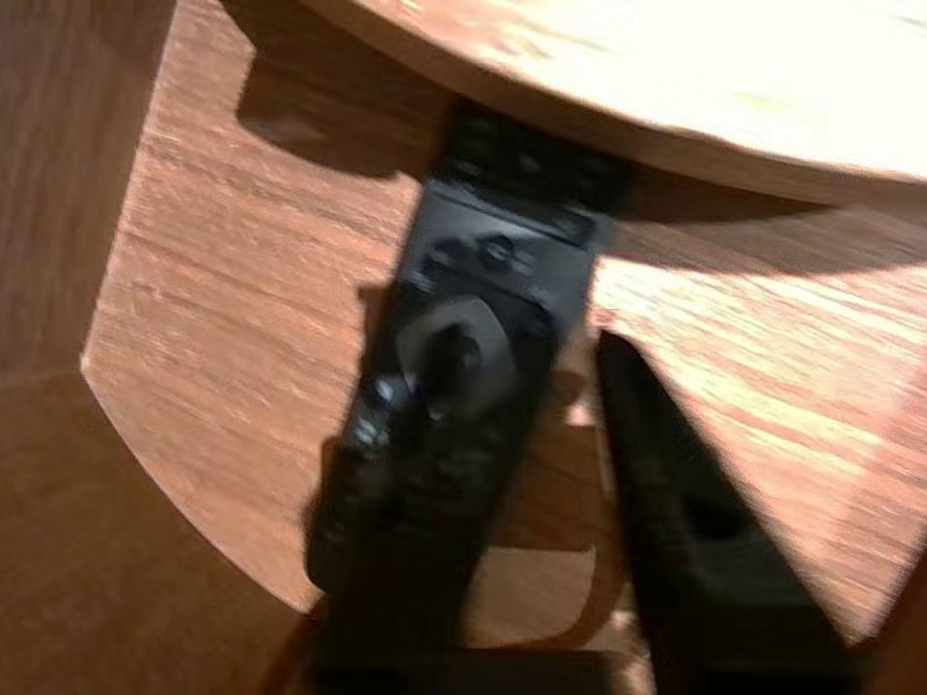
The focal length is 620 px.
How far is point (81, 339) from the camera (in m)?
0.197
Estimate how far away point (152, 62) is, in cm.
18.0
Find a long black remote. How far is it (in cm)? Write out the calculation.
Position in the image: (510, 233)
Edge pixels: (373, 338), (543, 398)
Apparent size = √((543 − 373)² + (398 − 338)²) = 180 px
Real size ≈ 4.5 cm
Distance = focal length × real size / apparent size = 620 × 4.5 / 180 = 15.5 cm
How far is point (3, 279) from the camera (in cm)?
16.2
